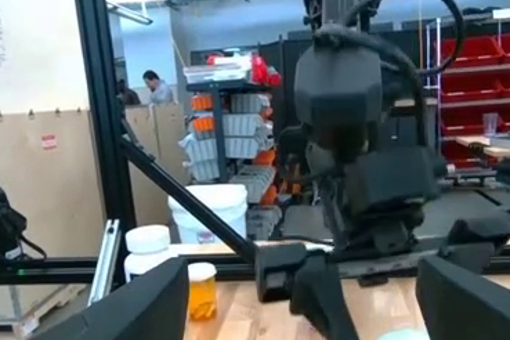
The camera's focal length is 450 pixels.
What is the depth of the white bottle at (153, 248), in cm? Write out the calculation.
True span ~ 5.2 cm
Endpoints: (128, 255), (169, 244)
Apparent span = sqrt((169 - 128)**2 + (255 - 244)**2) = 42 px
Distance from the camera = focal length * true span / apparent span = 450 * 5.2 / 42 = 55.7 cm
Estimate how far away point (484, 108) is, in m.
4.045
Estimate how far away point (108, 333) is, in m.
0.066
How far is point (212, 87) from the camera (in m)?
2.653
